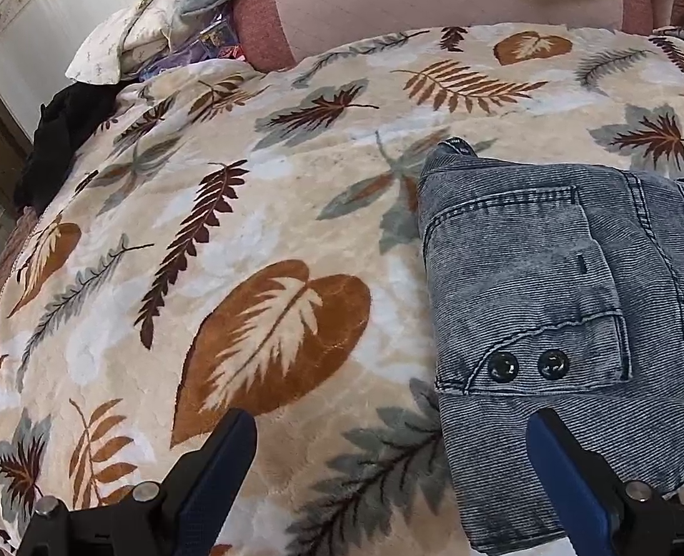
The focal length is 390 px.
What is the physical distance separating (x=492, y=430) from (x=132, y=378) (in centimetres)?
25.9

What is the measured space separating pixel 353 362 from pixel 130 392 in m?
0.179

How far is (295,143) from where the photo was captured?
39.5 centimetres

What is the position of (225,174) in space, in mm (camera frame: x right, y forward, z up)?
(-129, 398, 114)

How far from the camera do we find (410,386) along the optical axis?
0.206 metres

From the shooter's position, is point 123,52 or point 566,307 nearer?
point 566,307

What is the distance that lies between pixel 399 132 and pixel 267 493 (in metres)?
0.334

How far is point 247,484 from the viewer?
0.195 metres

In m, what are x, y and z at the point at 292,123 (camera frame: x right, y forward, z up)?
(-0.063, 0.433, 0.186)

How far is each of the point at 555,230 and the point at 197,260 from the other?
281 mm

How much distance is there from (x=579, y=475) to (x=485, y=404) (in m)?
0.091

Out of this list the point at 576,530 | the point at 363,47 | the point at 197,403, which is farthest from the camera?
the point at 363,47

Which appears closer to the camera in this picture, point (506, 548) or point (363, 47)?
point (506, 548)

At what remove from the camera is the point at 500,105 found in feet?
1.168

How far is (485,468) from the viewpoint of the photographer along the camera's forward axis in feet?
0.456

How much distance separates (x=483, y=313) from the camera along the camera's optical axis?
175mm

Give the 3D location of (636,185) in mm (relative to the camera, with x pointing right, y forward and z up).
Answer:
(176, 179, 62)

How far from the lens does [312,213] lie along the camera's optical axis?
321 millimetres

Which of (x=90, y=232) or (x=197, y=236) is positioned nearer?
(x=197, y=236)

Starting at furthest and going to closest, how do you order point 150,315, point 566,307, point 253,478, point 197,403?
1. point 150,315
2. point 197,403
3. point 253,478
4. point 566,307

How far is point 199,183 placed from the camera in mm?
401

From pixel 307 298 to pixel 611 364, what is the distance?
0.193 m

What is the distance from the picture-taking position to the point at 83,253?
401mm
